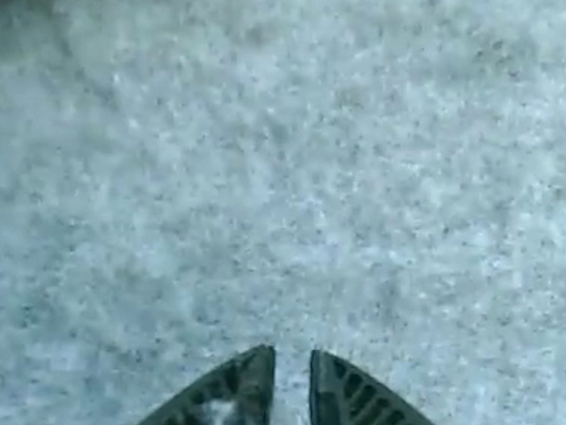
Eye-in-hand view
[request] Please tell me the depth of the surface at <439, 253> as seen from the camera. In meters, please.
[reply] About 0.139 meters from the camera.
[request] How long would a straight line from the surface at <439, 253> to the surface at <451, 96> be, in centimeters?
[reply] That's roughly 3.4 centimeters.
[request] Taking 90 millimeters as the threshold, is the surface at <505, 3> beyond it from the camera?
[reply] Yep
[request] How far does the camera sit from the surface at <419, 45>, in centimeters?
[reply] Roughly 14.5 centimeters.
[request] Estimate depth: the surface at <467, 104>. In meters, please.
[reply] Estimated at 0.144 meters.
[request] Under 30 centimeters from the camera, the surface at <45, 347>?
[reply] Yep
